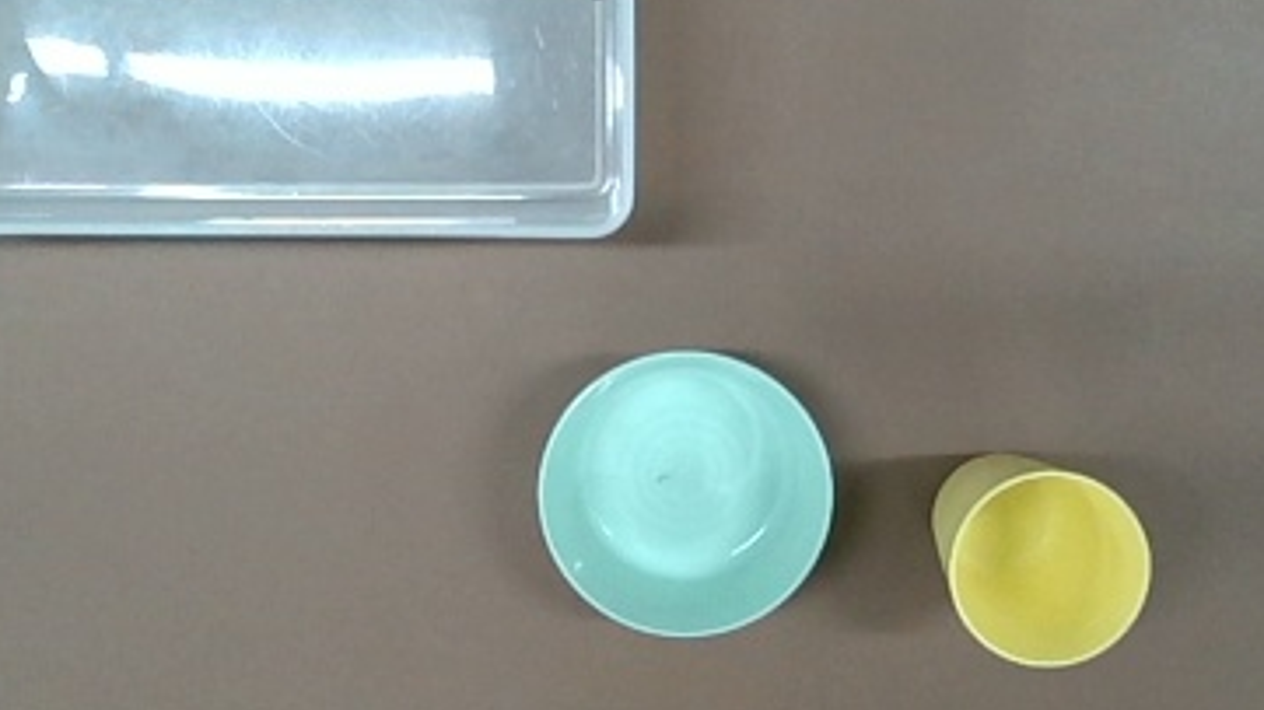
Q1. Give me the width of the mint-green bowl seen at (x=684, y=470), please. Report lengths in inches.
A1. 4.8 in

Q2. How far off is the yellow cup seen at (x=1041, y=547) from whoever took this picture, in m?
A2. 0.586 m

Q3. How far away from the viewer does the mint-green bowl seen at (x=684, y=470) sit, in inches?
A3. 23.4 in

